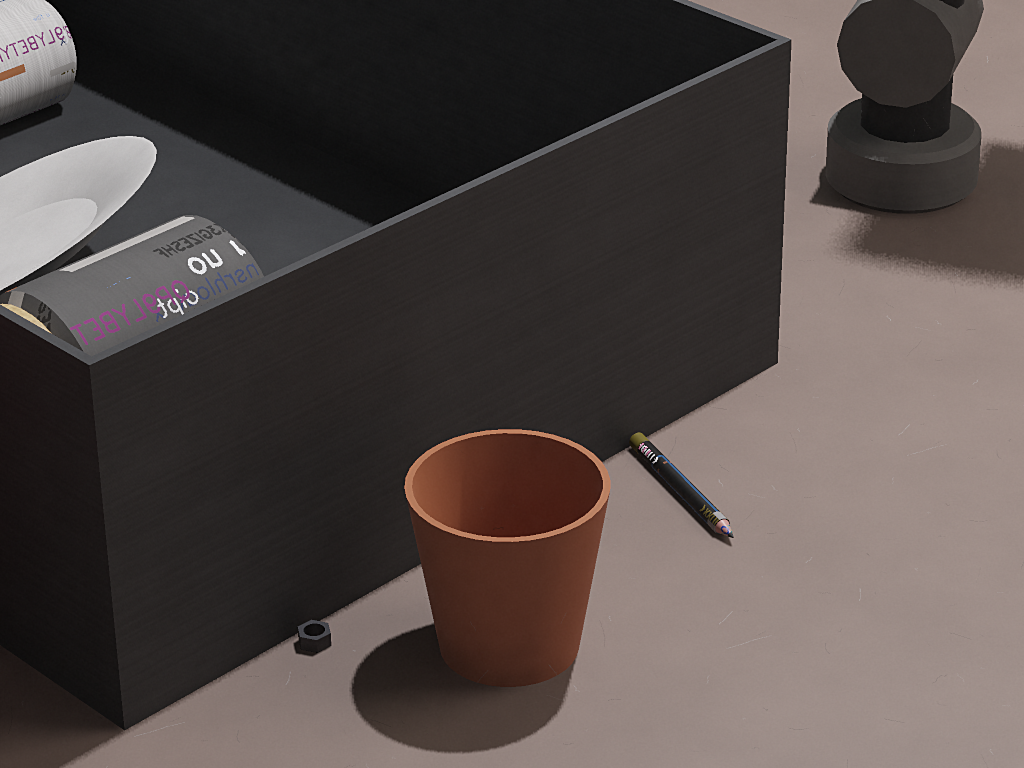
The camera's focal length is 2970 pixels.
What's the distance from my viewpoint to the pen at [681, 485]?
[A] 1.32 m [B] 2.62 m [C] 5.18 m [D] 10.25 m

A

For this image, is the cup at [508, 583] less than 2 m away from the camera?
[A] Yes [B] No

A

Which of the point at [545, 1] and the nut at [314, 636] is the camera farther from?
[A] the nut at [314, 636] [B] the point at [545, 1]

B

How much is the distance from the cup at [508, 583] to the nut at [314, 636]?
[A] 0.05 m [B] 0.07 m [C] 0.10 m

C

